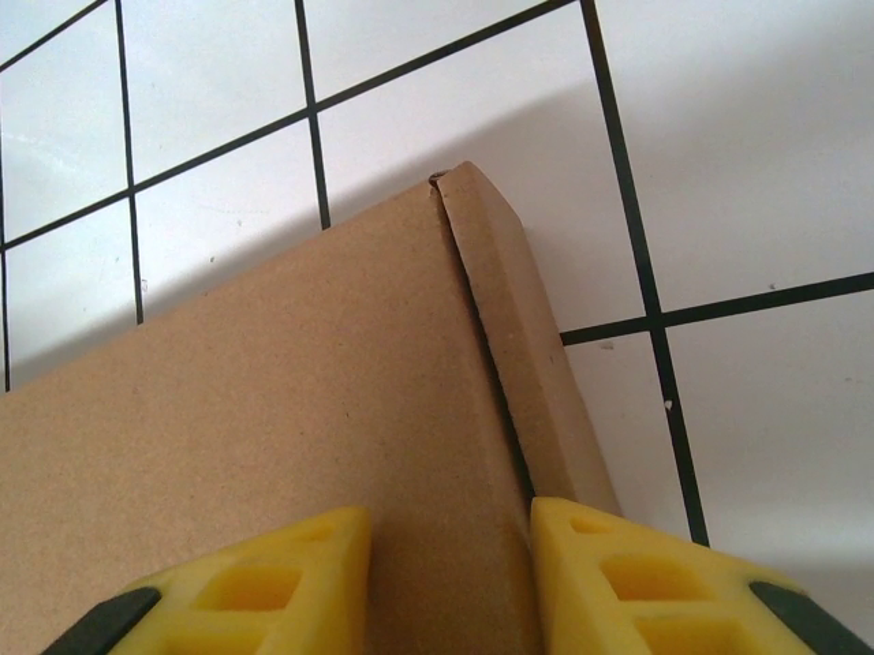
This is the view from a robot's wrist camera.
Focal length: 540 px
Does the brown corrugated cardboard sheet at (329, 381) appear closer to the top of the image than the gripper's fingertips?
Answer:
yes
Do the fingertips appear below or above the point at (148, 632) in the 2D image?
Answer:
above
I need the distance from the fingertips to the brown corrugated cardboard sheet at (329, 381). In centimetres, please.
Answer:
3.9cm
